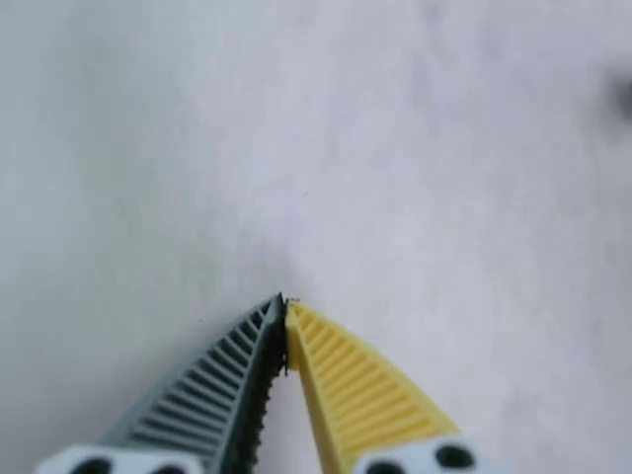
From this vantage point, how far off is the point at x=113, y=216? 0.154 m
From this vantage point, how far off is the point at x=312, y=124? 0.151 m
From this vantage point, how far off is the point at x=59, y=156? 0.159 m
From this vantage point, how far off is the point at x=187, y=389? 0.090 m
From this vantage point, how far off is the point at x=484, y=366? 0.133 m
